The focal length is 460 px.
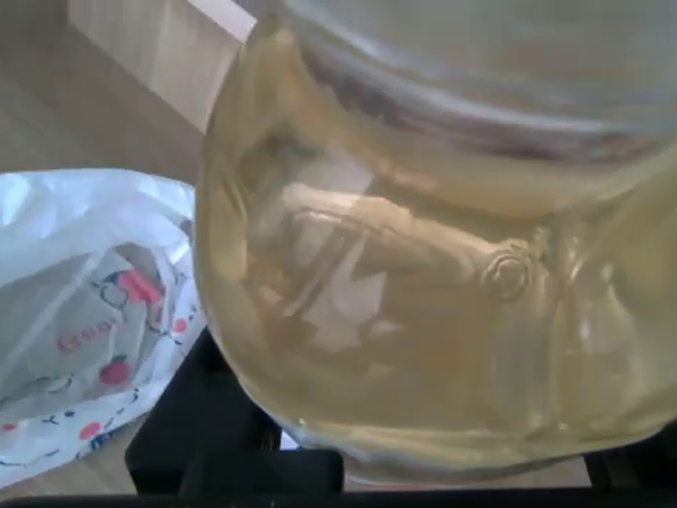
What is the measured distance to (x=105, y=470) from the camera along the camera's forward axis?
1.179 feet

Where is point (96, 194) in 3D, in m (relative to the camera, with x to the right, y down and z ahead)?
(-0.224, -0.056, 0.441)

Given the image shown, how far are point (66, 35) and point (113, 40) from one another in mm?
81

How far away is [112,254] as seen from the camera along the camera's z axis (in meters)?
0.476

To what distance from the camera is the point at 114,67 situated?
743 millimetres

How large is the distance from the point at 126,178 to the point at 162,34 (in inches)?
13.15

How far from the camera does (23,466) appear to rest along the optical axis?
11.93 inches

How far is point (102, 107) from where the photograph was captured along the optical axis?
0.659m

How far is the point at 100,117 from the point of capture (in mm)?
642

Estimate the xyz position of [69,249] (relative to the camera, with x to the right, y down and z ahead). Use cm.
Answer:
(-25.1, -0.5, 44.7)

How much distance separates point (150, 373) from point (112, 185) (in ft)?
0.608

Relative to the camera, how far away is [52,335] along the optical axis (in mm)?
413

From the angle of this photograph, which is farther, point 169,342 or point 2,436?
point 169,342

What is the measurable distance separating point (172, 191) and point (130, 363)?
6.82 inches

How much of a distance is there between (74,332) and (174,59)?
43.9 cm

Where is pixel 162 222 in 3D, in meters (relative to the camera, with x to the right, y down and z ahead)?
(-0.182, -0.034, 0.492)

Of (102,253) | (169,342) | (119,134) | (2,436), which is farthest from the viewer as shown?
(119,134)

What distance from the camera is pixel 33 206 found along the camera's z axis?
1.354 ft

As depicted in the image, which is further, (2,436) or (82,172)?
(82,172)

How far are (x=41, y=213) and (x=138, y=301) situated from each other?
0.113 metres

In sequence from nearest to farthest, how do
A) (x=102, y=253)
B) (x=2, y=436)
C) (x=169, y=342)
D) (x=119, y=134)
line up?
(x=2, y=436) < (x=169, y=342) < (x=102, y=253) < (x=119, y=134)

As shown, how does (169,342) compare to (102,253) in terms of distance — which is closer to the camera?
(169,342)

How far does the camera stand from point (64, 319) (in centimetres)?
42.5
